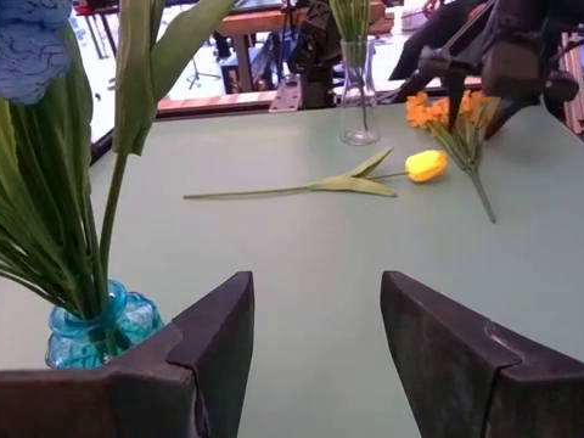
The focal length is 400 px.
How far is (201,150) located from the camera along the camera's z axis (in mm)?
620

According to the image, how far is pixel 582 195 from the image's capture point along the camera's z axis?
1.394 feet

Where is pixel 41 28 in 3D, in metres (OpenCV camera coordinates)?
(-0.049, -0.037, 0.075)

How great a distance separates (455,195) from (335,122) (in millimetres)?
266

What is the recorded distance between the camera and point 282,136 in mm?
623

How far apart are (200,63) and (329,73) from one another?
3.417 metres

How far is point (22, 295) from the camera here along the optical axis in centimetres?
38.3

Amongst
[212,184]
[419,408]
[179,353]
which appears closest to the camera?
[179,353]

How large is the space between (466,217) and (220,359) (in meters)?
0.398

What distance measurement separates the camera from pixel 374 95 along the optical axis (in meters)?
0.567

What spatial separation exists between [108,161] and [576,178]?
64.2cm

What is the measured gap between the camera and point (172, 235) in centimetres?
44.8

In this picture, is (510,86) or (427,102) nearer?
(510,86)

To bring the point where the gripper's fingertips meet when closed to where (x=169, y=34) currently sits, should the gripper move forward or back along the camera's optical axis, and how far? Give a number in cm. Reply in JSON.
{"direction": "forward", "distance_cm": 5.1}

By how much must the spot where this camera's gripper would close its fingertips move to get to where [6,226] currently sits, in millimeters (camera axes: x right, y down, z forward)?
(-116, -17, 36)

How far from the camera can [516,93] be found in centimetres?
42.2

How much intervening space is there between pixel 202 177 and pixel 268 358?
1.048 ft

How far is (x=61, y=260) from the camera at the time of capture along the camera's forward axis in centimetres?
15.0

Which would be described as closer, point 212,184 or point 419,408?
point 419,408

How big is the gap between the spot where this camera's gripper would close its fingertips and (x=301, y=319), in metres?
0.228

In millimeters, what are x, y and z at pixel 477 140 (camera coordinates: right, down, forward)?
(248, -105, 534)

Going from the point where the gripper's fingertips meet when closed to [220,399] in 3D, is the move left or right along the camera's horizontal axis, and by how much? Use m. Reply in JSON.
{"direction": "left", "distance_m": 0.020}

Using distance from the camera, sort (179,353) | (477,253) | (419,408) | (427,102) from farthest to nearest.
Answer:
(427,102), (477,253), (419,408), (179,353)

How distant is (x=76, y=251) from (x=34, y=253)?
1.6cm

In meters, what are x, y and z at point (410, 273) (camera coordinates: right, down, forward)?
(0.107, 0.049, 0.361)

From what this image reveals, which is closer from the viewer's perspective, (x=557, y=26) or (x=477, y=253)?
(x=477, y=253)

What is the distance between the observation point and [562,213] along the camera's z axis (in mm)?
405
